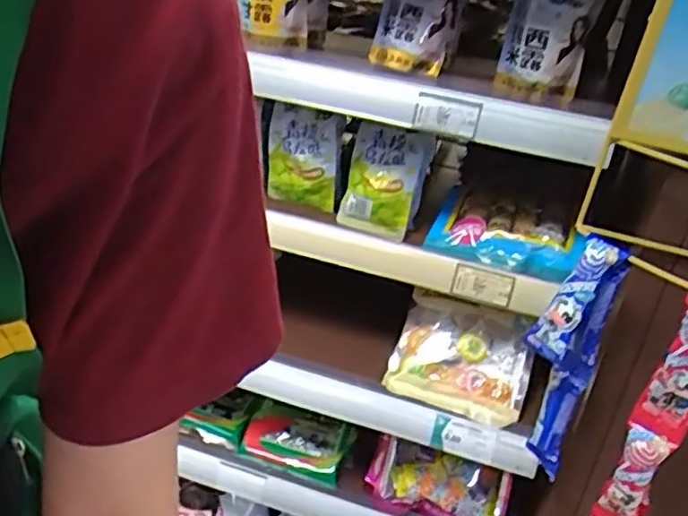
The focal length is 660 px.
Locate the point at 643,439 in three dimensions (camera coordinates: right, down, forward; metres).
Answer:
(0.250, 0.152, 0.550)

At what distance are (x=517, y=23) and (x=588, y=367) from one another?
0.331m

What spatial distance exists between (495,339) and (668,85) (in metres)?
0.331

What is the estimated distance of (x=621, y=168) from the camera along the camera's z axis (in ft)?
2.485

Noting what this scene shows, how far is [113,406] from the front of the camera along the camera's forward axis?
0.298 meters

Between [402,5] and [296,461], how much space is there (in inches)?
23.10

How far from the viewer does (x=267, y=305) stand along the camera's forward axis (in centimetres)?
36.3

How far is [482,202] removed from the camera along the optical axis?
779 millimetres

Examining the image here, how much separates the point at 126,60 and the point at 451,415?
0.594 meters

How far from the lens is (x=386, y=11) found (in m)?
0.687

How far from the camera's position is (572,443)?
720mm

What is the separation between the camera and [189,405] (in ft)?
1.077

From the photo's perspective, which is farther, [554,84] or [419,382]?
[419,382]

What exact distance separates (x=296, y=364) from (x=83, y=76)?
0.580m

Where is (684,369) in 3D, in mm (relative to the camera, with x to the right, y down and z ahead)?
(264, 86, 509)

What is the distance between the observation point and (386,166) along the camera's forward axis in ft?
2.354

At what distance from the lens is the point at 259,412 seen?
0.905 metres

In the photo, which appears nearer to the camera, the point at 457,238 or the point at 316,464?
the point at 457,238

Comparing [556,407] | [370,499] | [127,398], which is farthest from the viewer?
[370,499]

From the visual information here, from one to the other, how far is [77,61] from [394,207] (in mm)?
525

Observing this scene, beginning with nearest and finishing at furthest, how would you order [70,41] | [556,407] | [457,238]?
[70,41]
[556,407]
[457,238]

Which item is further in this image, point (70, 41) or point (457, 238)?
point (457, 238)

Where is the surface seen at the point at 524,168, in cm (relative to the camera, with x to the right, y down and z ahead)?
(21.5, -10.6, 78.5)
